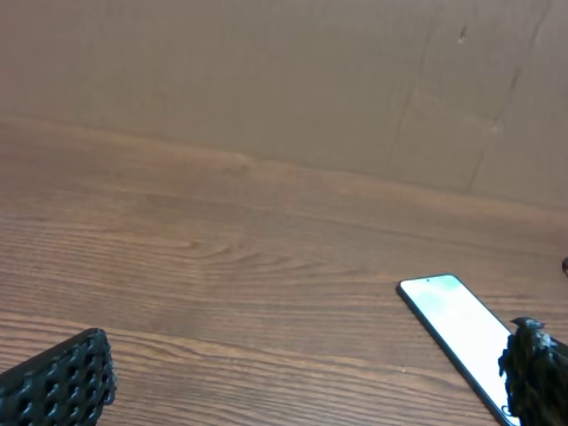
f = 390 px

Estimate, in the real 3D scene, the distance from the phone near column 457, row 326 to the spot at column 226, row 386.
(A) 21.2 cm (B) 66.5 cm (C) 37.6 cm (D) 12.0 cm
(A) 21.2 cm
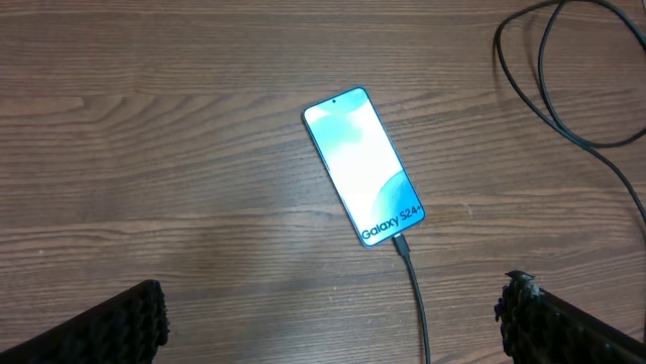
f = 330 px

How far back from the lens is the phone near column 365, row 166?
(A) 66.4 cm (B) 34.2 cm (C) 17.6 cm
(B) 34.2 cm
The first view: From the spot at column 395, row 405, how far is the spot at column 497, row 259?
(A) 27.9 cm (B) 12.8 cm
(A) 27.9 cm
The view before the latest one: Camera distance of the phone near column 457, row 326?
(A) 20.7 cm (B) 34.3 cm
(B) 34.3 cm
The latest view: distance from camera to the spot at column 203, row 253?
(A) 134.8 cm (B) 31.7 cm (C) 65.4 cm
(B) 31.7 cm
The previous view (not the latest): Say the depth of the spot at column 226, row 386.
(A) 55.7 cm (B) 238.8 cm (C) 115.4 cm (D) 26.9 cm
(D) 26.9 cm
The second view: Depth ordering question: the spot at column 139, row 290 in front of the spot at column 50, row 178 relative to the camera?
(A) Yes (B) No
(A) Yes
